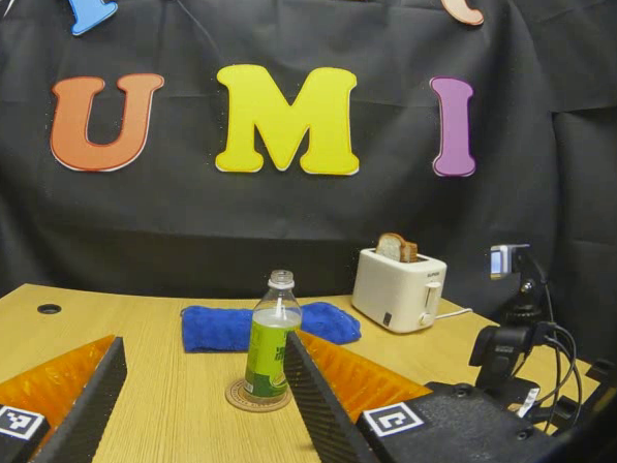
[request] Please tell me the depth of the white toaster seen at x=397, y=291 as seen from the camera. Reply in plain English.
[reply] Close to 0.622 m.
[request] Please tell me the depth of the round coaster seen at x=244, y=400 as seen from the camera. Reply in plain English.
[reply] Close to 0.372 m.
[request] Please tell me the depth of the folded blue towel seen at x=217, y=326 as seen from the camera. Reply in plain English.
[reply] Close to 0.559 m.
[request] Please tell me the depth of the spot at x=451, y=216 as seen from the camera. Reply in plain English.
[reply] Close to 0.785 m.
[request] Please tell me the depth of the spot at x=174, y=13 as seen from the camera. Reply in plain English.
[reply] Close to 0.624 m.
